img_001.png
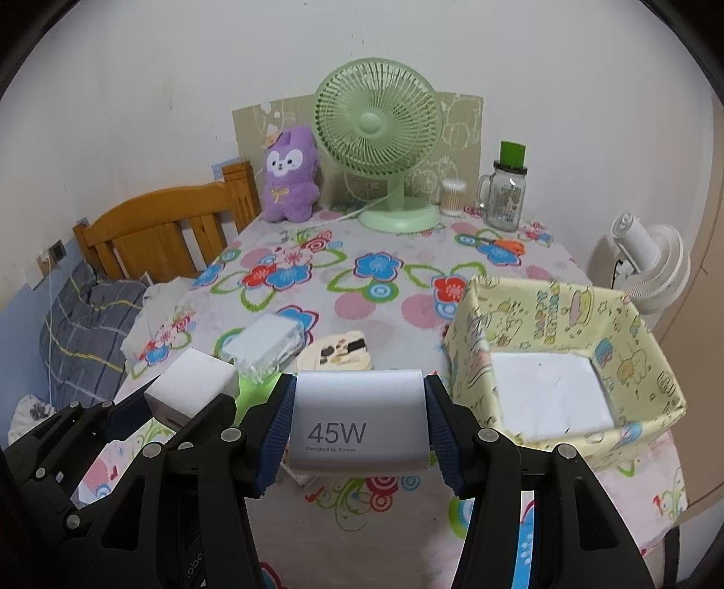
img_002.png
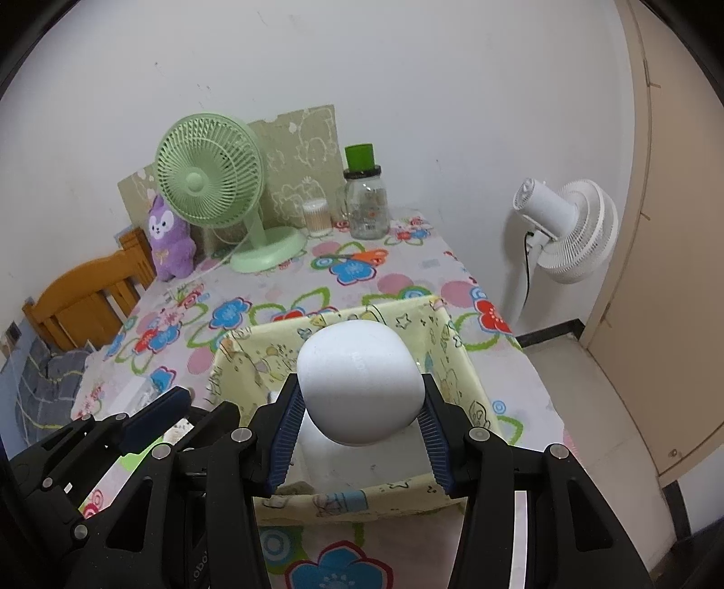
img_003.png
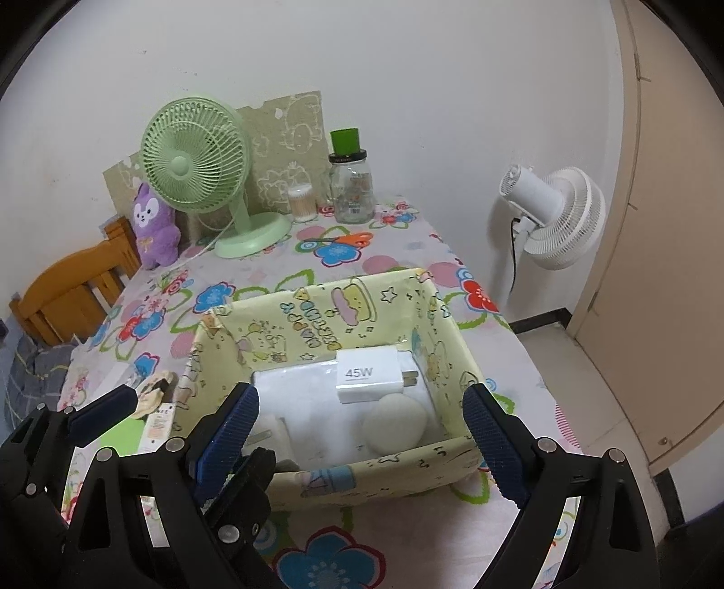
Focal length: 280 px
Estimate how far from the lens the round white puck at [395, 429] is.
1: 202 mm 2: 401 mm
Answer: 1
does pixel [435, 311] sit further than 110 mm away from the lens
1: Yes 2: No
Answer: 1
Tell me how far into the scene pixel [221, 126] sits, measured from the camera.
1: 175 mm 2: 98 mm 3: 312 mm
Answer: 3
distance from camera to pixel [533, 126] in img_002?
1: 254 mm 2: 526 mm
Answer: 2
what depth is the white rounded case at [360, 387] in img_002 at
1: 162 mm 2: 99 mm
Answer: 2
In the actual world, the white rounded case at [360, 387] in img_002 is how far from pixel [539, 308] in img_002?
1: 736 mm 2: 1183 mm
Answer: 2
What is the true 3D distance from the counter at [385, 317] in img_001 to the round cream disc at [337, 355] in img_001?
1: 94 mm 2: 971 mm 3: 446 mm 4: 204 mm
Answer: 1
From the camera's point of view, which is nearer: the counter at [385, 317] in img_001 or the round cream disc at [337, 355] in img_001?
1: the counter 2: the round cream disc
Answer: 2
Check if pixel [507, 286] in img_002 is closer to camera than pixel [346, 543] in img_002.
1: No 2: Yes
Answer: 1
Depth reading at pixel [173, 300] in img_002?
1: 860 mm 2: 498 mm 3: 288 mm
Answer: 2
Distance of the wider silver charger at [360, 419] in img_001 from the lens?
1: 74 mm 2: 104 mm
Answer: 2
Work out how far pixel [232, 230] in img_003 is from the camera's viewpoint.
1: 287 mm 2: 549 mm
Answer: 2
